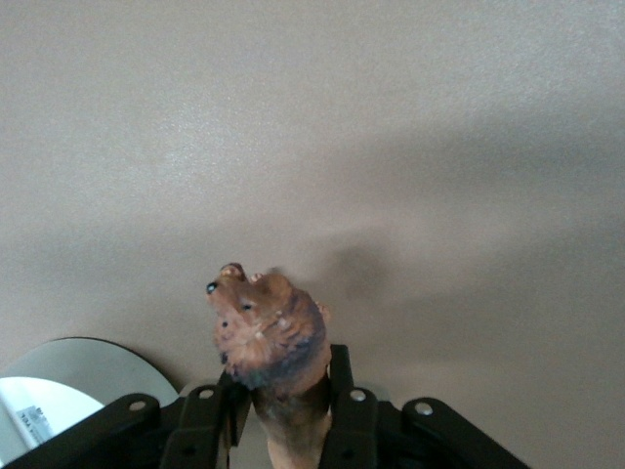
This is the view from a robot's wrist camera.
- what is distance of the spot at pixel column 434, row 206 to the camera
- Roughly 17.0cm.
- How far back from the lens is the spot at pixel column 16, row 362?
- About 19.5cm.
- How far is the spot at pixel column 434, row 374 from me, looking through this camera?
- Approximately 18.9cm.
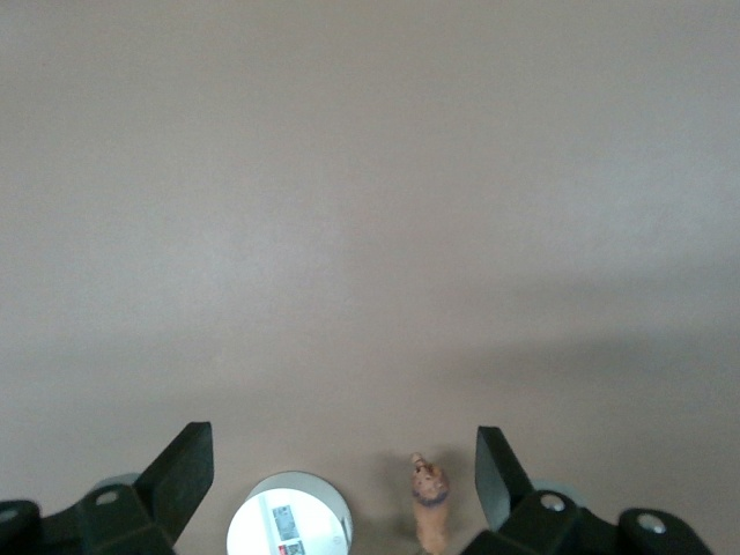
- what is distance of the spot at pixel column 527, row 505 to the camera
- Roughly 10.4cm.
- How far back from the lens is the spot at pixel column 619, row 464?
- About 43.3cm.
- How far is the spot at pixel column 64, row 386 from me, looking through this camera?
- Approximately 47.6cm.
